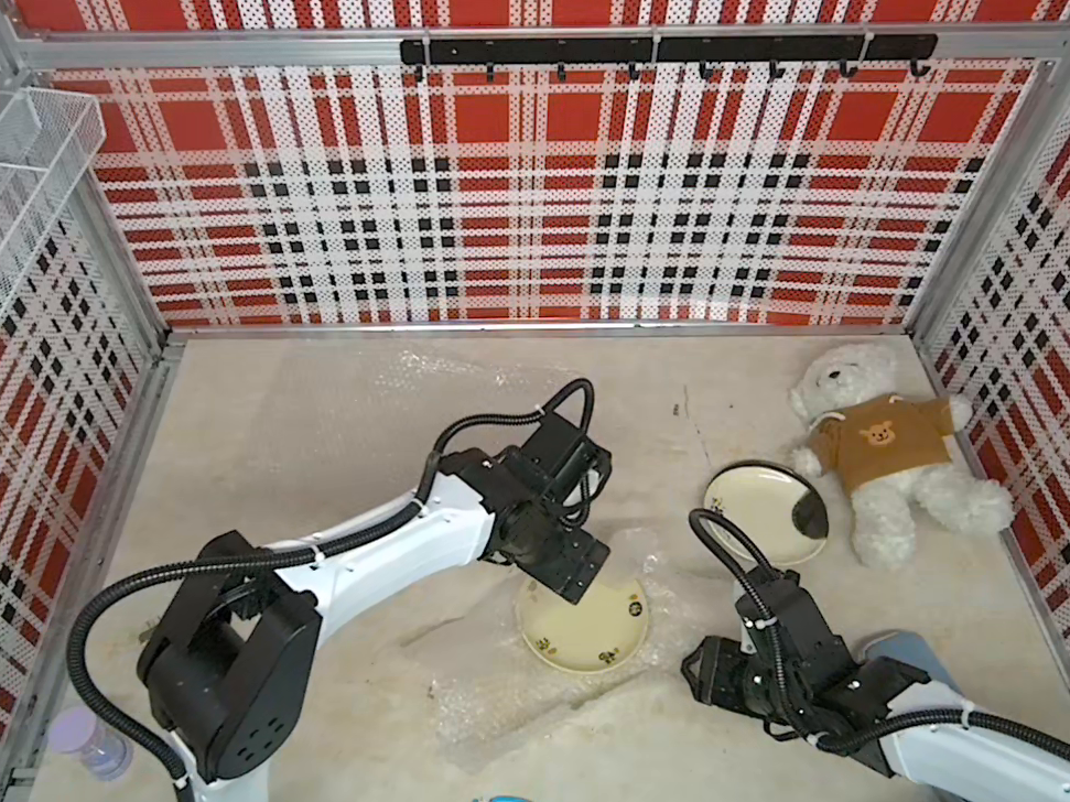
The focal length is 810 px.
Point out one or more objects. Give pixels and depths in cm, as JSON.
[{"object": "white teddy bear brown shirt", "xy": [895, 454], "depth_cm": 99.8}, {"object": "black hook rail", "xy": [562, 51], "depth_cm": 89.3}]
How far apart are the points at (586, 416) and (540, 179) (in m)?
0.428
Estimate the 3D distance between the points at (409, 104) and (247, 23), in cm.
20.1
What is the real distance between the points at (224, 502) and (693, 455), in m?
0.623
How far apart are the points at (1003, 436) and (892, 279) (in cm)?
27.8
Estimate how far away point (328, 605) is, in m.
0.498
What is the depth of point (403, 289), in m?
1.249
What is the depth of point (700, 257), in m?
1.205
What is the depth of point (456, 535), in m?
0.595
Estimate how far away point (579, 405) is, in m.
1.144
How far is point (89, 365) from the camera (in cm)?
110.3
